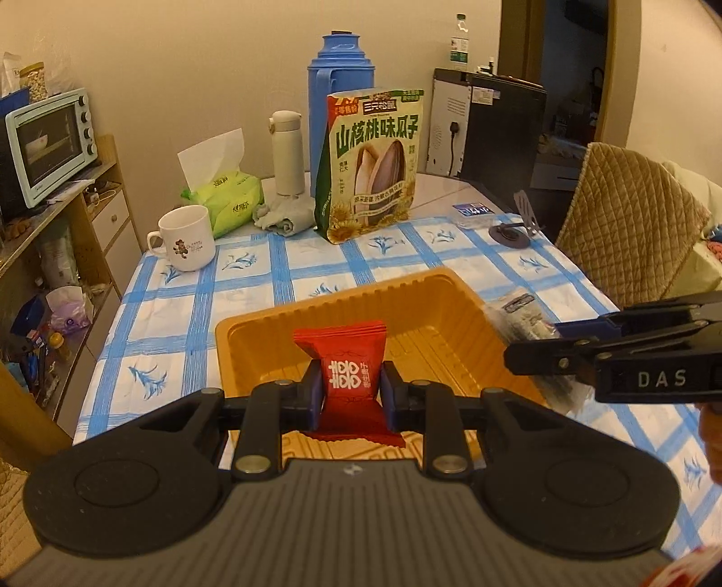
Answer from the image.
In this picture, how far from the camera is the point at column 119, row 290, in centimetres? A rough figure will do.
102 centimetres
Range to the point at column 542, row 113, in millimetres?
884 millimetres
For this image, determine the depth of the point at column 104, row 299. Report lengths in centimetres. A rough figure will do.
90 centimetres
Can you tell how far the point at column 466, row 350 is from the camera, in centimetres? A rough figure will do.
36 centimetres
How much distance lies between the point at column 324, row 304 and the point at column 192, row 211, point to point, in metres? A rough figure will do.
0.31 metres
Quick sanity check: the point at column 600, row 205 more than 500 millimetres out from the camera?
yep
